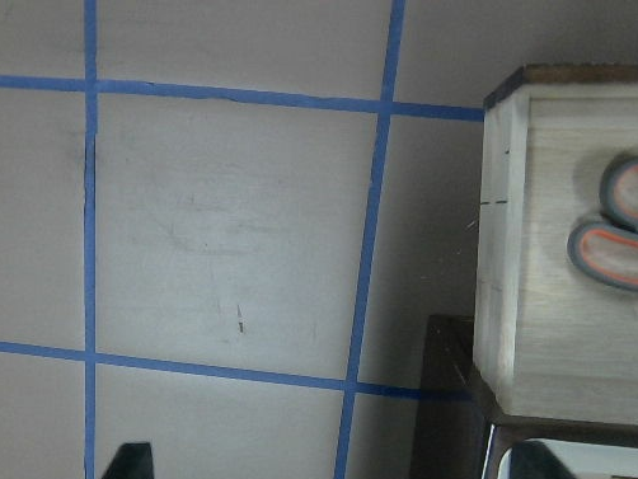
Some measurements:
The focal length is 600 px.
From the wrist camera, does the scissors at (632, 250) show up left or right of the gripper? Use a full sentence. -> The side of the gripper that the scissors at (632, 250) is on is the right.
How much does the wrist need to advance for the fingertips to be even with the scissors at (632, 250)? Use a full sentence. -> Measured along the approach axis, the fingertips are short of the scissors at (632, 250) by 21.7 centimetres.
